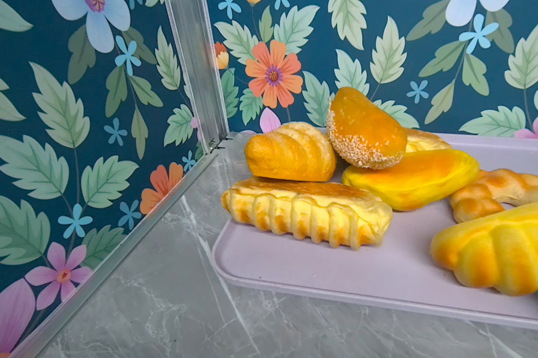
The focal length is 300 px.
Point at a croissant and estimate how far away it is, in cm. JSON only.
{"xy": [292, 153], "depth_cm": 27.7}
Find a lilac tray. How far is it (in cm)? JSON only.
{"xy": [392, 275], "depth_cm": 24.6}
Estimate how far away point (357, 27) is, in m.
0.380
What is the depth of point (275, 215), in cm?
26.4
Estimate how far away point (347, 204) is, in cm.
25.0
